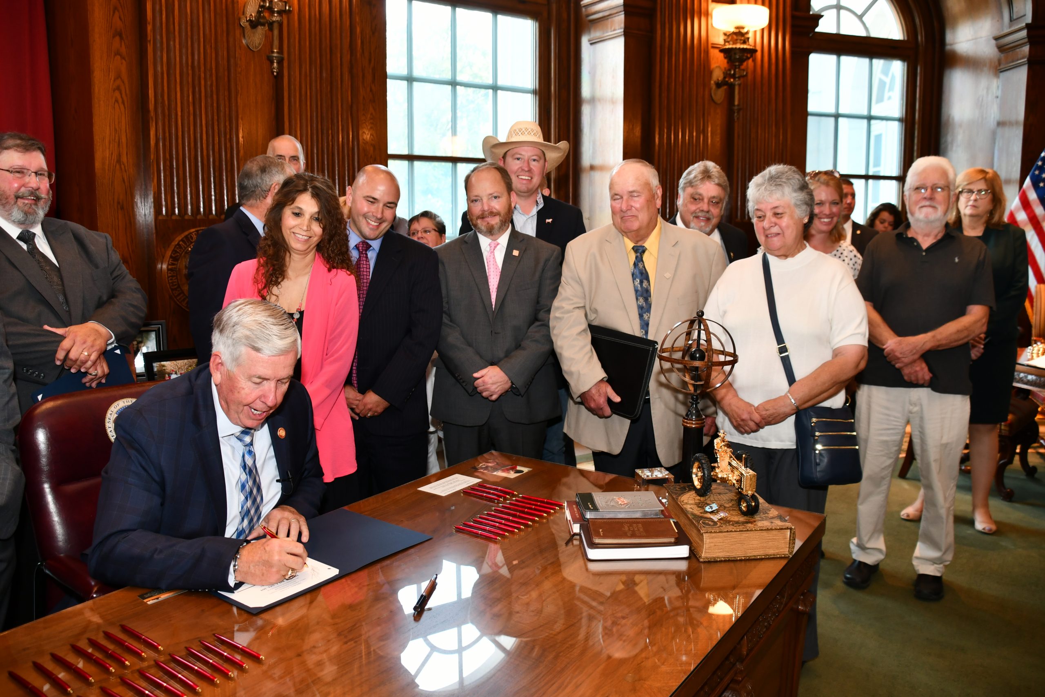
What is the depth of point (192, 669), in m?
1.305
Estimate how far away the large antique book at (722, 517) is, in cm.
181.2
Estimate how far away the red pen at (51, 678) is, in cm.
126.2
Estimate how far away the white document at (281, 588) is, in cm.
158.9
